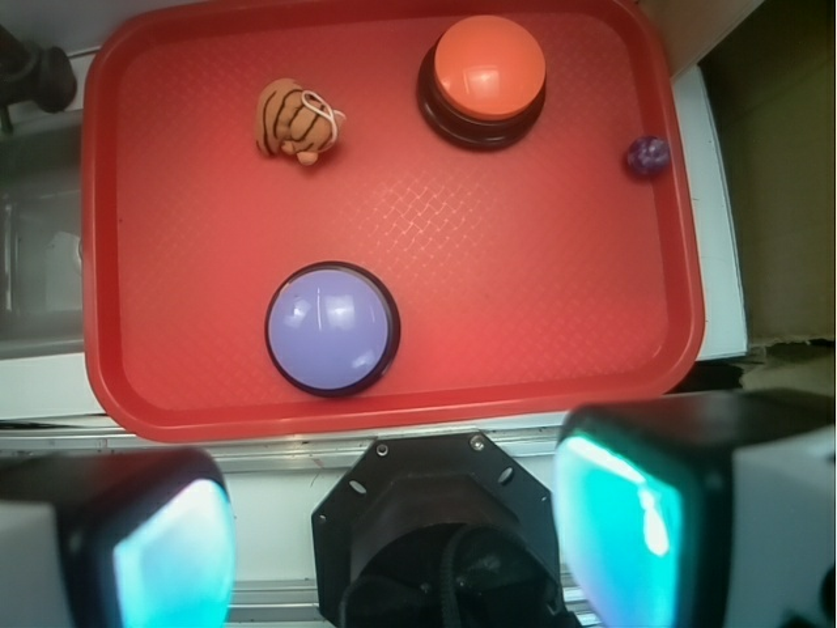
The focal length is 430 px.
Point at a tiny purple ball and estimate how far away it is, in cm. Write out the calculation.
Pixel: (648, 156)
Edge pixels: (625, 157), (670, 157)
Apparent size = 670 - 625 = 45 px
Real size ≈ 2.8 cm
Distance from the camera = focal length · real size / apparent size = 430 · 2.8 / 45 = 26.8 cm
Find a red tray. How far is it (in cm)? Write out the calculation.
Pixel: (523, 301)
Edge pixels: (84, 229), (687, 186)
Apparent size = √((687 - 84)² + (229 - 186)²) = 605 px
Real size ≈ 40.8 cm
Distance from the camera = focal length · real size / apparent size = 430 · 40.8 / 605 = 29.0 cm
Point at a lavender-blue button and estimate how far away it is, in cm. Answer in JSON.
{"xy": [330, 326], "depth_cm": 24.6}
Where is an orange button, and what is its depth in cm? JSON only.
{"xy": [484, 68], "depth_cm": 25.9}
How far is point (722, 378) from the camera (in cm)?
30.2
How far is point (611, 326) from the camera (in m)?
0.291
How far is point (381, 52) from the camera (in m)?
0.297
